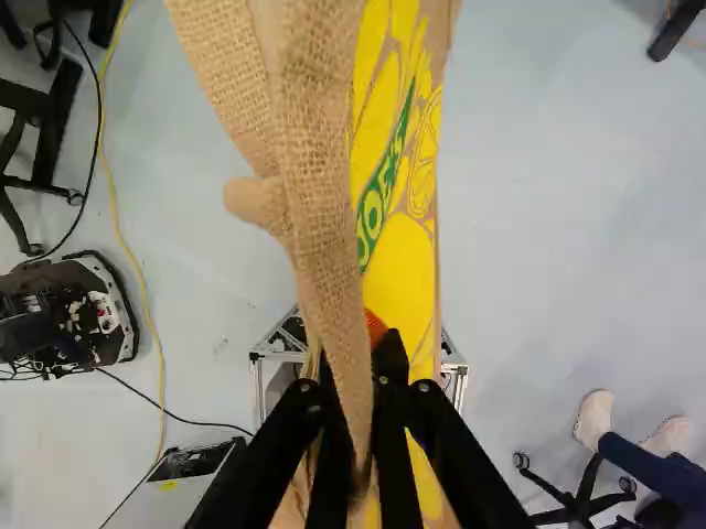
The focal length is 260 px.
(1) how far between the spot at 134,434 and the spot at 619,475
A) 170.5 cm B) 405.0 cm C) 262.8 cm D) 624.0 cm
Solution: C
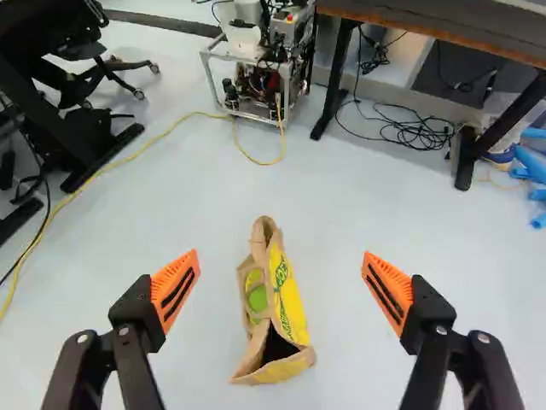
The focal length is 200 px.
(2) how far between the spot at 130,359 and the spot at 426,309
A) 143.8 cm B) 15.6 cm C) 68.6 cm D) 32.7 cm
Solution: B
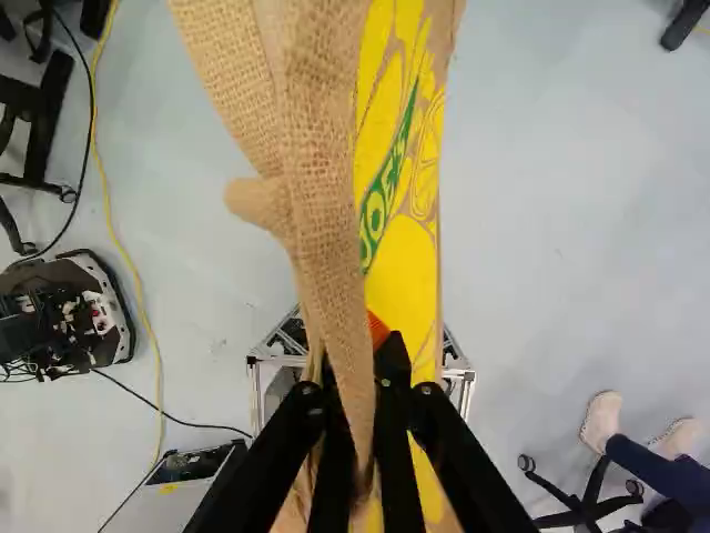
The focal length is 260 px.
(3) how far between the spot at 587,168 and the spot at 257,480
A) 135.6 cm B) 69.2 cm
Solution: A
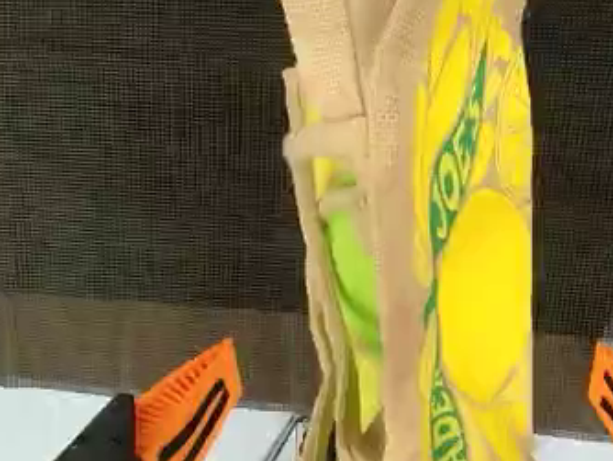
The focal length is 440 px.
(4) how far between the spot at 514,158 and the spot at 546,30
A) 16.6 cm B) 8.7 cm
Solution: A
